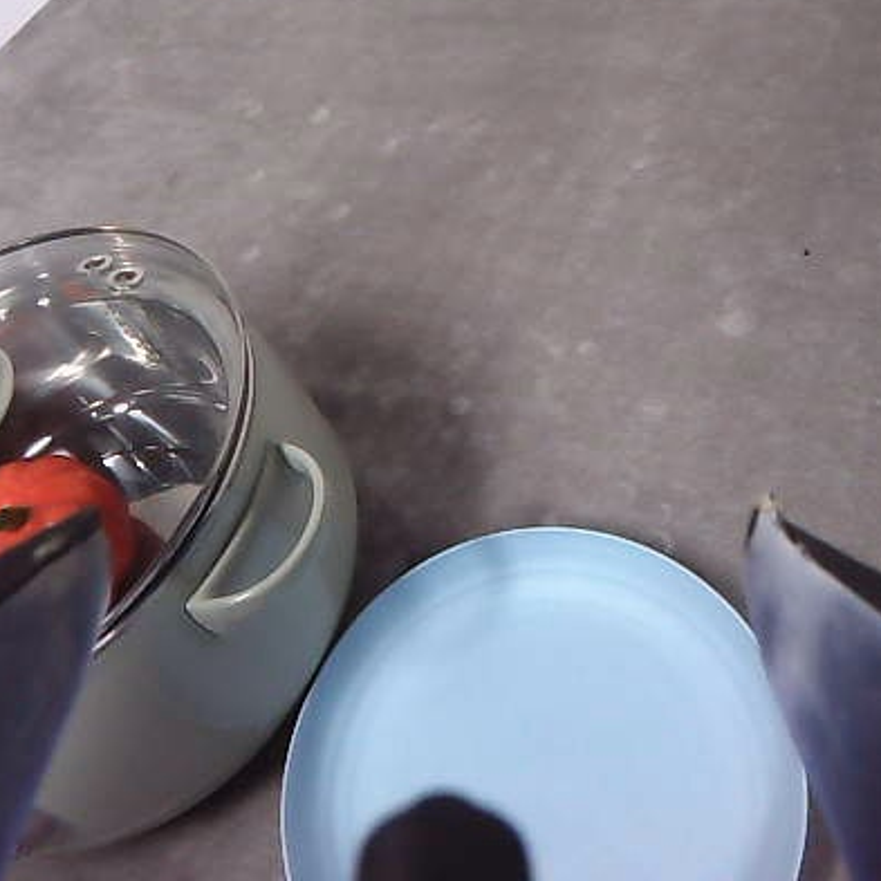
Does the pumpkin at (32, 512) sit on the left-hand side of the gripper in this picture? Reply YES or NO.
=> YES
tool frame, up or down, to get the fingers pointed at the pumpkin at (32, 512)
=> down
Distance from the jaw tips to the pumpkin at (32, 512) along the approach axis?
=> 26.4 centimeters
